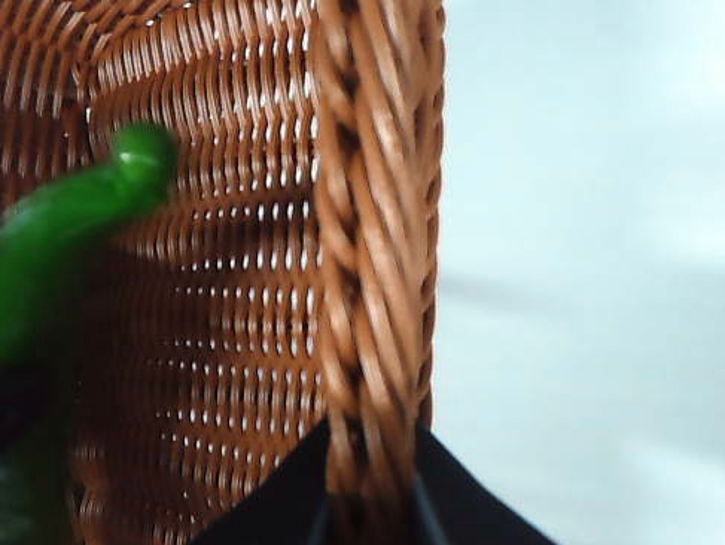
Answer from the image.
I need to know which of the point at (x=450, y=110) and the point at (x=359, y=216) is farther from the camera. point at (x=450, y=110)
distance from camera to the point at (x=26, y=218)? Measure in cm. Leave out the unit. 18.5
In this picture, how far from the camera is the point at (x=648, y=279)? Measure in cm. Leave out the unit. 26.6
Camera distance of the point at (x=51, y=450)? Measure in cm. Leave out the unit. 20.0
